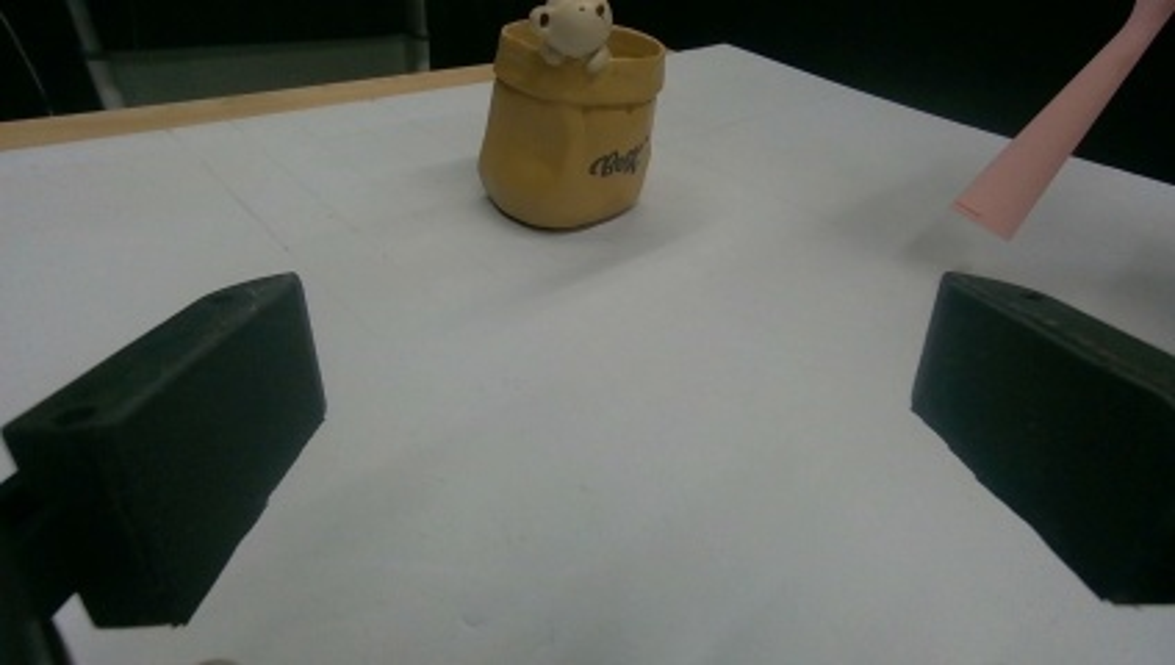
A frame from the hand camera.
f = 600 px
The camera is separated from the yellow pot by 25.7cm.
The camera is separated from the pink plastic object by 26.7cm.
